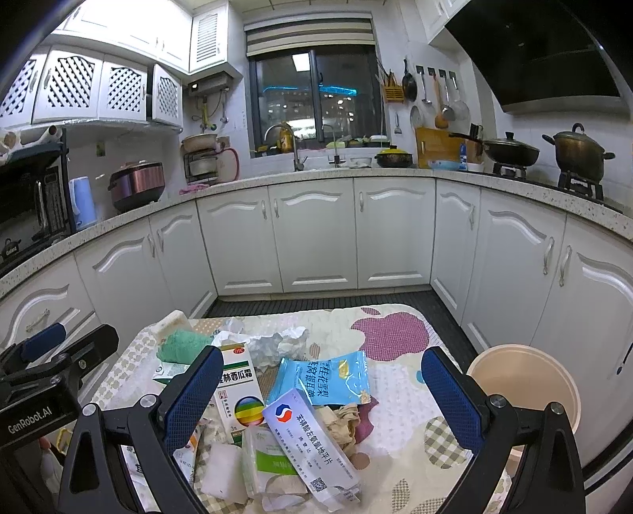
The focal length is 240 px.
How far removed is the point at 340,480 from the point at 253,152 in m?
1.979

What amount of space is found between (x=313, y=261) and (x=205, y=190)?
769 mm

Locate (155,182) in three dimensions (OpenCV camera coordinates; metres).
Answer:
(-0.824, -0.494, 0.960)

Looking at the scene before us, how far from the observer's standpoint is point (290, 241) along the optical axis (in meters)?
1.372

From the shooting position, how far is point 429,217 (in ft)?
4.142

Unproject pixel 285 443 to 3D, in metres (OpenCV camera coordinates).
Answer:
(-0.031, 0.154, 0.192)

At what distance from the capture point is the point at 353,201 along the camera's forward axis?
125.3cm

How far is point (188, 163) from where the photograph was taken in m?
1.512

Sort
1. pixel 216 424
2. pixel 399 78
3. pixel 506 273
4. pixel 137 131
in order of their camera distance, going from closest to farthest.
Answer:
pixel 216 424 < pixel 506 273 < pixel 137 131 < pixel 399 78

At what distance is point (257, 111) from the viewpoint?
1.605 metres

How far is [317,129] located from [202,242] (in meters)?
1.242

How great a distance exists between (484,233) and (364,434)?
882 mm

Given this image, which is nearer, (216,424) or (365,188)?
(216,424)

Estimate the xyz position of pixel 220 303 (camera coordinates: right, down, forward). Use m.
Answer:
(-0.651, 0.150, 1.534)

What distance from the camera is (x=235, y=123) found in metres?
1.529

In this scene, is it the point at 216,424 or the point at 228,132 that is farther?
the point at 228,132

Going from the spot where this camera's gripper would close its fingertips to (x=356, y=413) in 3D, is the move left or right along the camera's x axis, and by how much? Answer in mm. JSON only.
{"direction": "right", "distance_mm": 38}

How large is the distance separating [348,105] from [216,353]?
2077 mm

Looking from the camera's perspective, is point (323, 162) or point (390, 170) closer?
point (390, 170)

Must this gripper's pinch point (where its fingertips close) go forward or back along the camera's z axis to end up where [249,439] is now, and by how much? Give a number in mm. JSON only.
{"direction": "forward", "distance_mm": 63}

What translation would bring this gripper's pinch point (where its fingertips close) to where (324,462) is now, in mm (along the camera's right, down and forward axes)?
(4, 122, 41)

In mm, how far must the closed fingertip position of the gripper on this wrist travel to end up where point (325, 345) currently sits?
252

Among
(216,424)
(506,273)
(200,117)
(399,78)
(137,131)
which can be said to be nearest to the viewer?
(216,424)

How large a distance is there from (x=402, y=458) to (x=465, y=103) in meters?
1.907

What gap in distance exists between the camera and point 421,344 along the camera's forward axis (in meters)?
0.345

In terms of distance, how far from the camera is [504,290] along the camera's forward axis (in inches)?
26.47

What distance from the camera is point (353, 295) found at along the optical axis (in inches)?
59.01
